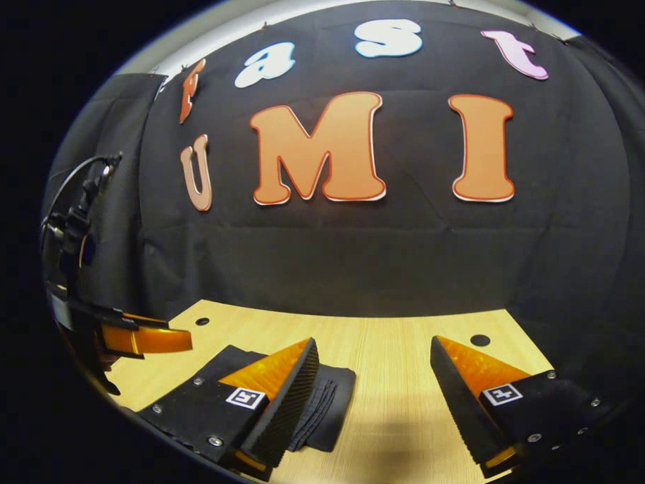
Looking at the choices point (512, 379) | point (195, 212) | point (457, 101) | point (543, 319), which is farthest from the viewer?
point (195, 212)

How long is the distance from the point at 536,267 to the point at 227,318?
99.9cm

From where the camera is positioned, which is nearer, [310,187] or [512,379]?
[512,379]

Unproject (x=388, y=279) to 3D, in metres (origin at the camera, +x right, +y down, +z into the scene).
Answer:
(0.168, 0.110, 0.556)

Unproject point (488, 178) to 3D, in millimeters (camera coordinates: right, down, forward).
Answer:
(371, -171, 394)

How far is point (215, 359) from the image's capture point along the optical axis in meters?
0.465

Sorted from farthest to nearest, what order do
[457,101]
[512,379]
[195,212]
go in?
[195,212]
[457,101]
[512,379]

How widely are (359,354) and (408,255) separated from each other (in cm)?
29.6

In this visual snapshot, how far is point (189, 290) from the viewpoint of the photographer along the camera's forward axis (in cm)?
88.9

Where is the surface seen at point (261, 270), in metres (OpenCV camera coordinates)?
(-0.197, 0.099, 0.696)

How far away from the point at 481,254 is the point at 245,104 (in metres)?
0.828

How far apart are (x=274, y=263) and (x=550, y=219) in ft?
2.648

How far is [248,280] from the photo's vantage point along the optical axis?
0.734 metres

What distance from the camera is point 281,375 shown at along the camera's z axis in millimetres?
101

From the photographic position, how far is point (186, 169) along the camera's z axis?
704mm

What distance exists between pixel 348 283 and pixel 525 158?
1.994ft

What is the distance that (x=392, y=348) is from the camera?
1.479 ft

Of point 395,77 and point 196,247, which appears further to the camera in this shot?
point 196,247

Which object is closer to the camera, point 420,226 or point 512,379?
point 512,379

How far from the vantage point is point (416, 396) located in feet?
0.954

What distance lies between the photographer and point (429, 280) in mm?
520

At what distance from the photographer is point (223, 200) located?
66.8 cm

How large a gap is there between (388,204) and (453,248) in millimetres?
200
